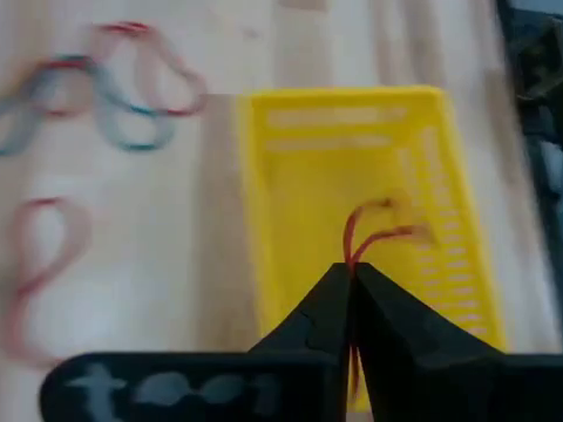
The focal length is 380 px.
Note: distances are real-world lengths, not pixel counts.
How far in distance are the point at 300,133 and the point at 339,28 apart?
110mm

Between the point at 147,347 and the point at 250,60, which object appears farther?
the point at 250,60

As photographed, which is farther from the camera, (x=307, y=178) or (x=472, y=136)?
(x=472, y=136)

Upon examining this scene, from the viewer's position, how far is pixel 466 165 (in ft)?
0.84

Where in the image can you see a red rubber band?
[379,236]

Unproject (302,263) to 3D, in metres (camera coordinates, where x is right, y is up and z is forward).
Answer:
(0.013, -0.031, 0.225)

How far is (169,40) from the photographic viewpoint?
258 mm

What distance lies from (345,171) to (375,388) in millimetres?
177

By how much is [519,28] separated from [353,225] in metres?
0.23

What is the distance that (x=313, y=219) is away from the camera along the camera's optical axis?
0.23 metres

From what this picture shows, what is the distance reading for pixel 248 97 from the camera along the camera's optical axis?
0.19 m

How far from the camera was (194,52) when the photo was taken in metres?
0.26

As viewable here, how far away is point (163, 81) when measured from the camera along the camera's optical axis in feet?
0.82

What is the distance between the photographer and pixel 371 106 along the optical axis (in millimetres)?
203

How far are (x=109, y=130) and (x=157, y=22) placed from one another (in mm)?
83

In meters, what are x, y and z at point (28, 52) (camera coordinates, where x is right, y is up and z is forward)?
(-0.152, 0.096, 0.245)

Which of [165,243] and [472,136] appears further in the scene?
[472,136]

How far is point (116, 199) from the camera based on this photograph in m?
0.23
